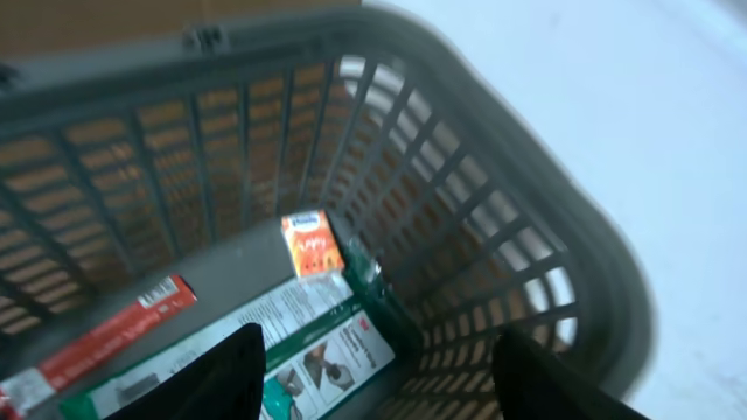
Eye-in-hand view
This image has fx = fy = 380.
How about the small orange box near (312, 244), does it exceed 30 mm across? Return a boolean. True
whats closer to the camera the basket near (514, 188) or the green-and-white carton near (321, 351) the basket
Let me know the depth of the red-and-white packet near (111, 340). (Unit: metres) Looks like 0.332 m.
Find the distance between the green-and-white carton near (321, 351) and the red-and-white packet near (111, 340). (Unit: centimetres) Straight line: 18.8 cm.
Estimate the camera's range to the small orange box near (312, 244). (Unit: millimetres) 409 mm from the camera.
